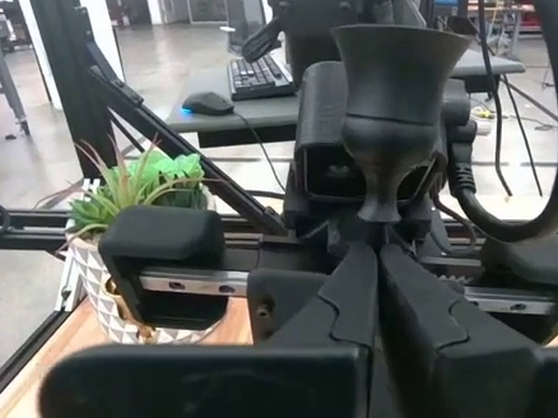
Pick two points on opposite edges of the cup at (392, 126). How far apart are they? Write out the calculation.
Real span: about 5.0 cm
Endpoints: (385, 222), (400, 27)
Apparent span = sqrt((400 - 385)^2 + (222 - 27)^2) = 196 px
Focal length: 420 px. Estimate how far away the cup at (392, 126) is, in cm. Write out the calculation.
Depth = focal length * real span / apparent span = 420 * 5.0 / 196 = 10.7 cm
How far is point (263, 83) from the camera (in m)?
1.005
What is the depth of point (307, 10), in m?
0.180
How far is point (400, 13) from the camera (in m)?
0.191
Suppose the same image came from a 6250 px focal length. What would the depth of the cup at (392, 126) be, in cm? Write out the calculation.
Depth = focal length * real span / apparent span = 6250 * 5.0 / 196 = 159.4 cm
